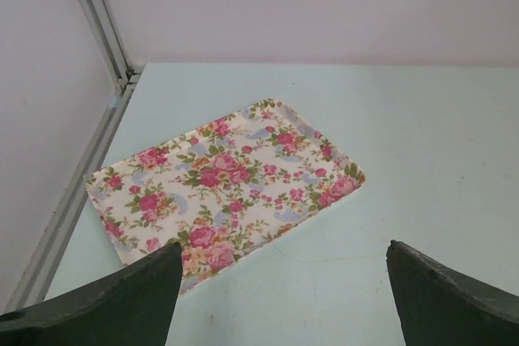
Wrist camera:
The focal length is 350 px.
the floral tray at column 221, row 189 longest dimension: 11.7 inches
